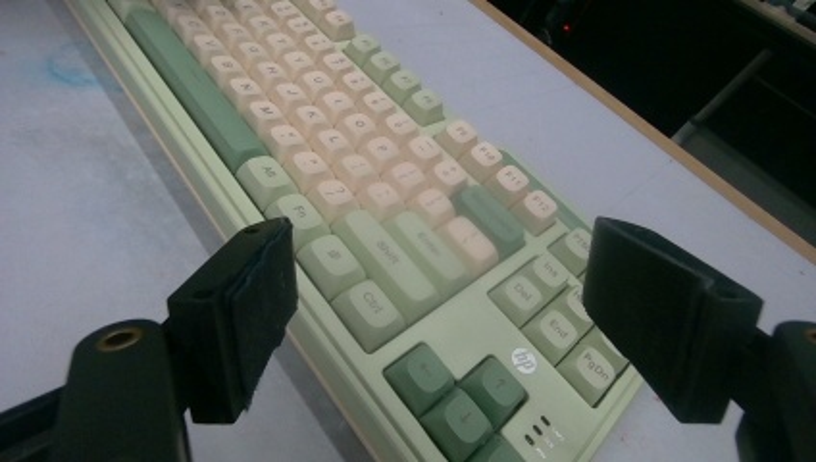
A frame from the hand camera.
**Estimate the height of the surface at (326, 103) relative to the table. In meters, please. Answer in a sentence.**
It's 0.030 metres up.

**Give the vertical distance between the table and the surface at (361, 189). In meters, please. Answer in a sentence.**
Its height is 0.028 metres.

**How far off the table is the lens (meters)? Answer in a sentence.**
The camera is at 0.153 metres.

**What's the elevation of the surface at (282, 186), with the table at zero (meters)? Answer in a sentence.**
It's 0.028 metres up.

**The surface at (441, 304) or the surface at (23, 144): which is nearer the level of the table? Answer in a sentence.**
The surface at (23, 144) is lower.

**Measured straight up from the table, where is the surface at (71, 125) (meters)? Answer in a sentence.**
Its height is 0.000 metres.

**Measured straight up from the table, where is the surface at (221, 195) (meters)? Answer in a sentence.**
Its height is 0.019 metres.

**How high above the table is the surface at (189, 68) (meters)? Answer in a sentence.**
Its height is 0.027 metres.

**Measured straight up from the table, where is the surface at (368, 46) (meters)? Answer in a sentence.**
It's 0.038 metres up.

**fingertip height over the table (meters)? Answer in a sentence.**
The tips are 0.072 metres up.

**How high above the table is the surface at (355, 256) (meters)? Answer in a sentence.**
It's 0.024 metres up.

